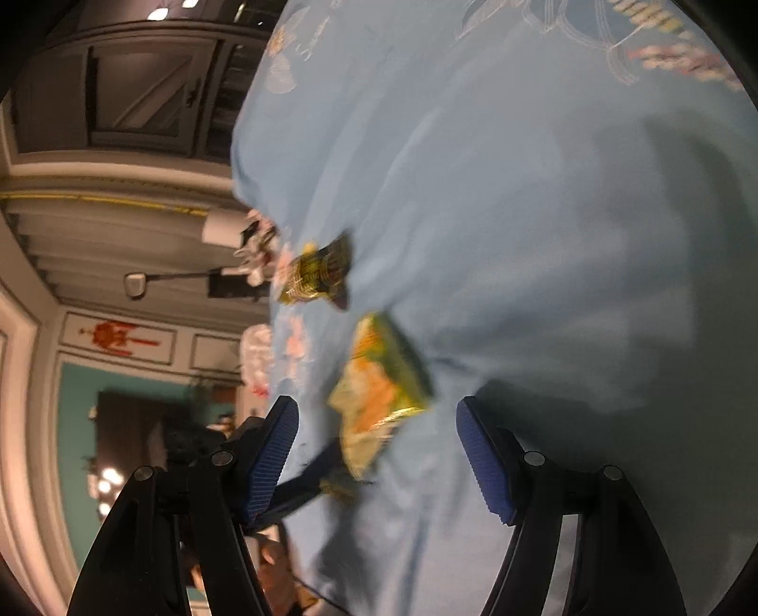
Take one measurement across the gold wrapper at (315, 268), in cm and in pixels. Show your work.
True span ≈ 5.5 cm
Endpoints: (289, 266), (349, 271)
Span in pixels = √((349 - 289)² + (271 - 266)²) = 60 px
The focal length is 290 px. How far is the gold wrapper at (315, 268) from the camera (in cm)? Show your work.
Distance from the camera = focal length · true span / span in pixels = 290 · 5.5 / 60 = 26.6 cm
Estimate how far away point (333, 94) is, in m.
0.351
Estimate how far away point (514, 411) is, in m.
0.100
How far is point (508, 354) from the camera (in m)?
0.108
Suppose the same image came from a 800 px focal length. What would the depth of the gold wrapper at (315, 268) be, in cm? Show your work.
Distance from the camera = focal length · true span / span in pixels = 800 · 5.5 / 60 = 73.3 cm
